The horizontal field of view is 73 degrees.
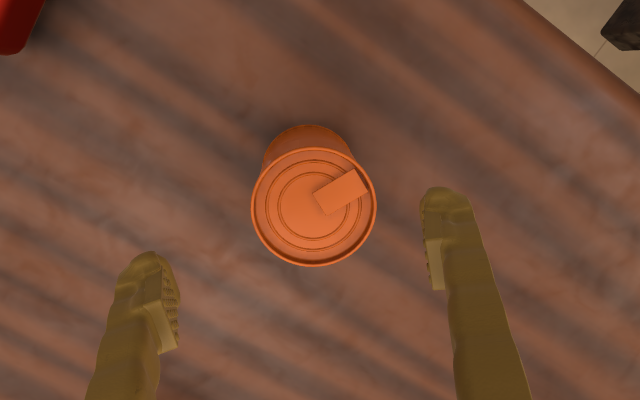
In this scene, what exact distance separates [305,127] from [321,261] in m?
0.094

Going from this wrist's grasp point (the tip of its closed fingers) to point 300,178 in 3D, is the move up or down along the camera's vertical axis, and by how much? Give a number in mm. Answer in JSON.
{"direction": "up", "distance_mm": 29}

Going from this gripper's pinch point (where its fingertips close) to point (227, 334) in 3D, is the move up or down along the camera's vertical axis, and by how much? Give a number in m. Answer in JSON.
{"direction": "down", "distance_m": 0.082}

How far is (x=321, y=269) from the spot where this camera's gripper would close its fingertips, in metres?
0.146

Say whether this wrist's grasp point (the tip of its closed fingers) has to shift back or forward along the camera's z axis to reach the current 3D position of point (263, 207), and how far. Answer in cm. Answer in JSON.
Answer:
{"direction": "forward", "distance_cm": 4.2}

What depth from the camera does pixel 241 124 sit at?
28.2 centimetres

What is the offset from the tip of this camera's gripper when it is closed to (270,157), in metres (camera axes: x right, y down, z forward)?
(-0.017, -0.041, 0.058)

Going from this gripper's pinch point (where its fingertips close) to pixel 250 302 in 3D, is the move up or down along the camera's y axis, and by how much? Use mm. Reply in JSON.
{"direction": "down", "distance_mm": 56}

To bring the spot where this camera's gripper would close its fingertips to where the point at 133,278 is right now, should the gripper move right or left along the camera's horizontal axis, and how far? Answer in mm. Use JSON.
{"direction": "left", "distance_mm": 56}

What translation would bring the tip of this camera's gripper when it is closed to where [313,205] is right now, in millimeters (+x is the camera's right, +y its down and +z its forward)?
(6, -16, 43)

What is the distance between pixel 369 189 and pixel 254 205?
0.057m

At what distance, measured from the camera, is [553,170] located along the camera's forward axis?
303mm

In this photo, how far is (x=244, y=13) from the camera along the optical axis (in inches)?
10.34

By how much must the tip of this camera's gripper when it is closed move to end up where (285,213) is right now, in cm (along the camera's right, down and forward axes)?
(-0.8, -1.2, 4.3)

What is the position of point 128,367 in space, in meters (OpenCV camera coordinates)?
(-0.046, 0.040, 0.104)

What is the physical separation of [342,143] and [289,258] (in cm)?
8.0

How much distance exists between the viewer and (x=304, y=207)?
215 mm

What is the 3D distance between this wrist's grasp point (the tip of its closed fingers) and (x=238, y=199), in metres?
0.134

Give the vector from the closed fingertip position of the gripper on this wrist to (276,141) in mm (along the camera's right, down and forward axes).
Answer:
(-18, -55, 98)

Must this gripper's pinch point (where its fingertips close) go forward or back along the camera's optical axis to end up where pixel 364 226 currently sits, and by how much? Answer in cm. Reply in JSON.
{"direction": "forward", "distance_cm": 4.8}
